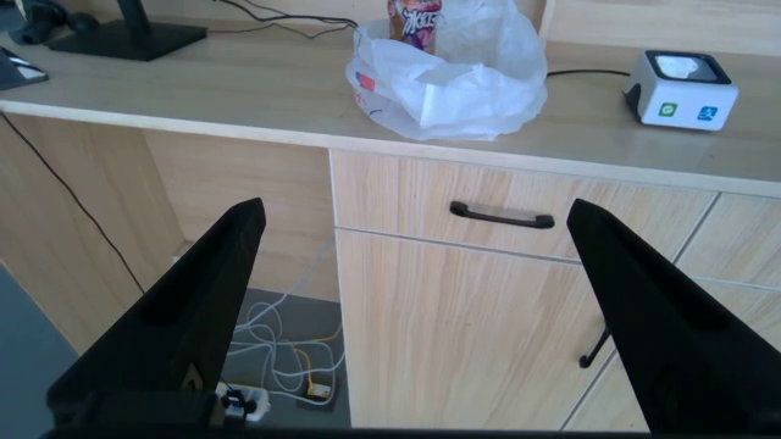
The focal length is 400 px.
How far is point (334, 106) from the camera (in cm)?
49.6
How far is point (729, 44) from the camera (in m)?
0.683
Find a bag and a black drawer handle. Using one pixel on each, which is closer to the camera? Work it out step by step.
Bag: at (465, 93), depth ≈ 36.4 cm
Black drawer handle: at (543, 221), depth ≈ 44.9 cm
Comparison: 36.4 < 44.9
Closer: bag
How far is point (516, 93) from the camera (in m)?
0.388
